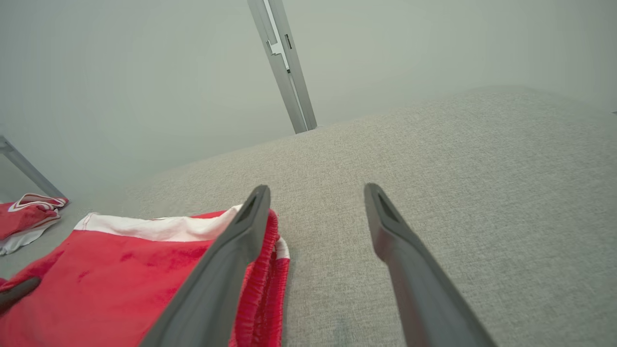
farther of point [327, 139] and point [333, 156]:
Point [327, 139].
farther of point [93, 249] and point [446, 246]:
Point [93, 249].
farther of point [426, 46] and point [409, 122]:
Point [426, 46].
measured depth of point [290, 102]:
69.2 centimeters.
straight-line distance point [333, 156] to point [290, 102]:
42.4 centimeters.
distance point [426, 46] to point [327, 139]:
44.2 centimeters.
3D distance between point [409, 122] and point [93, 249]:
44.9 centimeters.
